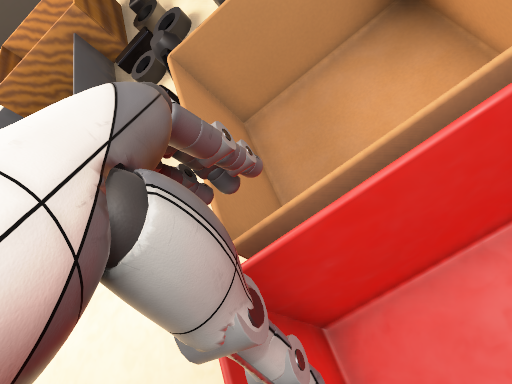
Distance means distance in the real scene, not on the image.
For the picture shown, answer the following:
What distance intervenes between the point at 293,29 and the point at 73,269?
23.24 inches

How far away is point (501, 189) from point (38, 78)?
1254mm

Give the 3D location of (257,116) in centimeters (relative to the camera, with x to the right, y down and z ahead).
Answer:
(0.3, -13.8, 68.1)

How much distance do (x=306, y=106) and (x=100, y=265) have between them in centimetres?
58.2

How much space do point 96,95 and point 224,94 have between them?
21.55 inches

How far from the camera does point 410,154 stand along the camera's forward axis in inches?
9.89

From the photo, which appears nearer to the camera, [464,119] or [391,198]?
[464,119]

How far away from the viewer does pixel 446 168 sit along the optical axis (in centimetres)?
27.1

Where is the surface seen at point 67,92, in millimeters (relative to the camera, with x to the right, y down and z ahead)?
(-610, -322, 1204)

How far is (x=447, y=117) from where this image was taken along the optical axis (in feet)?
0.952

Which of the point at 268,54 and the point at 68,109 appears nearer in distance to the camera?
the point at 68,109

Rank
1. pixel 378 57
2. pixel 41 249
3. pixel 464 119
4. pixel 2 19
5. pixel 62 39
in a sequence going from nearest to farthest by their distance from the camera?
pixel 41 249 < pixel 464 119 < pixel 378 57 < pixel 62 39 < pixel 2 19

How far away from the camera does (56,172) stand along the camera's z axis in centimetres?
7.0

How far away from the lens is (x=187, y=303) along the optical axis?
9.3 cm

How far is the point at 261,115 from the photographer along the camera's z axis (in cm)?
67.6

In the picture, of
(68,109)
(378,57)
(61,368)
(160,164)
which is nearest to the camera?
(68,109)

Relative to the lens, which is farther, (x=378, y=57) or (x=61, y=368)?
(x=61, y=368)

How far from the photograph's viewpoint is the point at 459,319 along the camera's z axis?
1.242 feet

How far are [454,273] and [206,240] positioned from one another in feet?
1.268

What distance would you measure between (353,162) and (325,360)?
0.235 m

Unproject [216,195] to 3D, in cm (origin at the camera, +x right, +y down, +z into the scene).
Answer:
(-4.0, 0.4, 37.9)

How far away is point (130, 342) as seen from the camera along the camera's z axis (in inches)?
25.20

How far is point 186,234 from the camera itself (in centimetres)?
8.9
